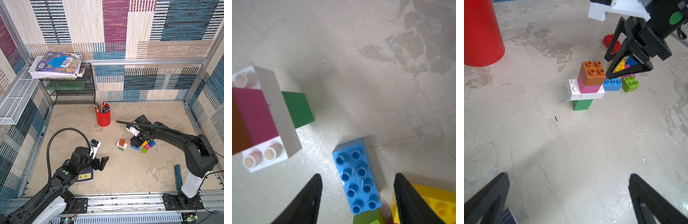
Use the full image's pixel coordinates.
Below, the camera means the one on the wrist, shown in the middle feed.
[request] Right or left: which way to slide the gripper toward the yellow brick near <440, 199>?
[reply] right
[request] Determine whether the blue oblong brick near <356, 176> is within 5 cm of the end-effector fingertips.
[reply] yep
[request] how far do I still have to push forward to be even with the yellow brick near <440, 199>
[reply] 1.1 cm
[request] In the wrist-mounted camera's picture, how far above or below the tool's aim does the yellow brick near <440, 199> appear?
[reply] down by 3.9 cm
